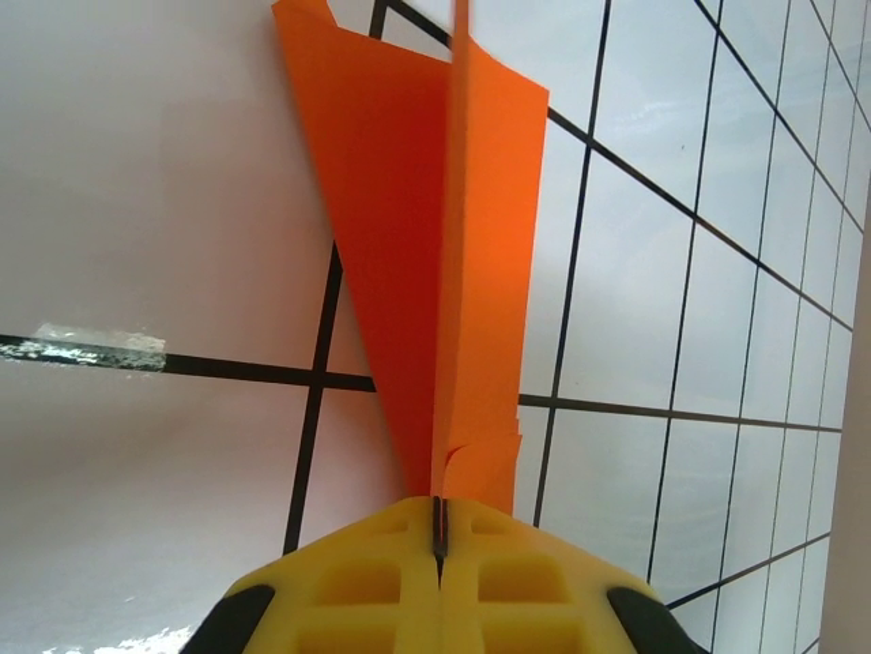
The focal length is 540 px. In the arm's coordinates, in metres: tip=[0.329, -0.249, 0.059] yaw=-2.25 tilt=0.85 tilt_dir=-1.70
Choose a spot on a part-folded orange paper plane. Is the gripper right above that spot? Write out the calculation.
Part-folded orange paper plane: pixel (425, 146)
Spot straight below the gripper: (296, 463)
Gap right in the image ≈ 0.035 m
Gap up in the image ≈ 0.081 m
Image right, in the arm's axes = (cos(yaw), sin(yaw)) = (cos(-2.25), sin(-2.25)) = (-0.628, -0.778)
Image up, in the arm's axes = (-sin(yaw), cos(yaw)) = (0.778, -0.628)
Move = gap right · image right + gap up · image up = 0.035 · (-0.628, -0.778) + 0.081 · (0.778, -0.628) = (0.041, -0.078) m
Goal = tip + move = (0.329, -0.249) + (0.041, -0.078) = (0.370, -0.327) m
Length of the move = √(0.041² + (-0.078)²) = 0.088 m
Lined up (within 0.02 m)? 0.088 ≥ 0.02, so no
